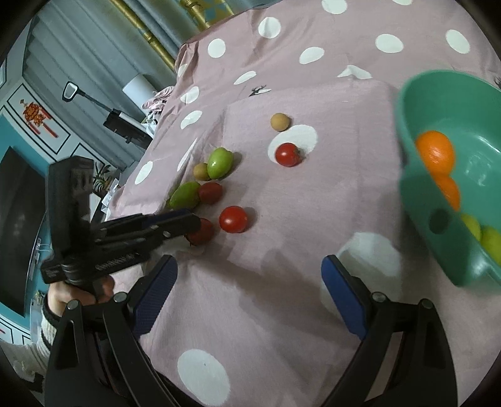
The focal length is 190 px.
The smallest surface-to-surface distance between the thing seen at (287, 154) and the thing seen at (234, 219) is 66 millimetres.
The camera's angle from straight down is 42 degrees.
